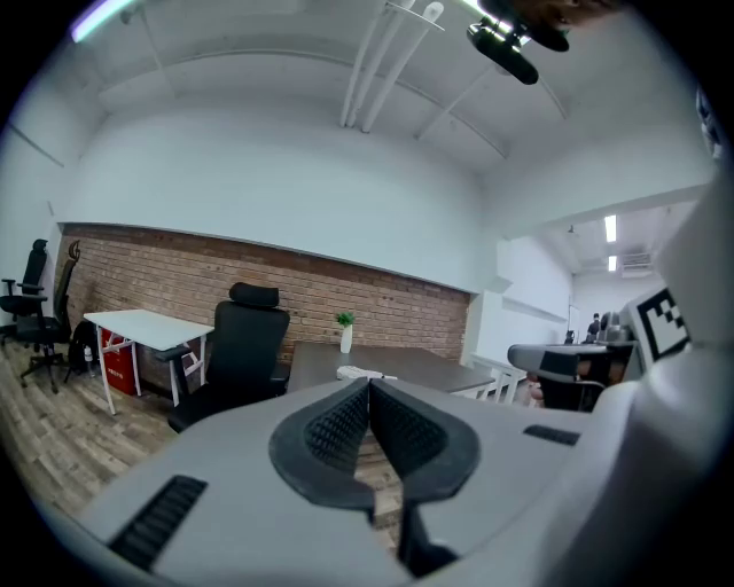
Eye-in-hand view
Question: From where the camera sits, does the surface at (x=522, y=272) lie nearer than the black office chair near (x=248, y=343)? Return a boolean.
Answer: False

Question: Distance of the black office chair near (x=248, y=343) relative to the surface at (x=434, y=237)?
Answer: 5.9 feet.

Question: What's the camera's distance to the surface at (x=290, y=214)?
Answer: 3.8 feet.

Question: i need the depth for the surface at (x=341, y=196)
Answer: 4.2 feet.

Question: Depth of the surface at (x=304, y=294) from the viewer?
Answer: 4.3 feet.

